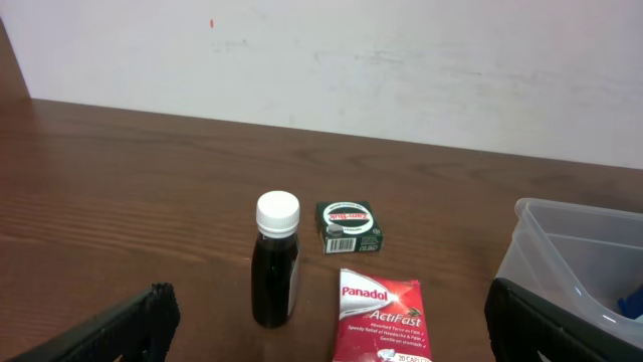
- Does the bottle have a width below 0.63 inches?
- No
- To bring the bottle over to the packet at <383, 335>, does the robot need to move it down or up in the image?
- Down
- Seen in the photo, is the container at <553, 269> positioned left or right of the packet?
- Right
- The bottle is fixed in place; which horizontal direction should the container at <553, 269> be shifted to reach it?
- Left
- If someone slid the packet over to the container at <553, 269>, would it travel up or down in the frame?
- Up
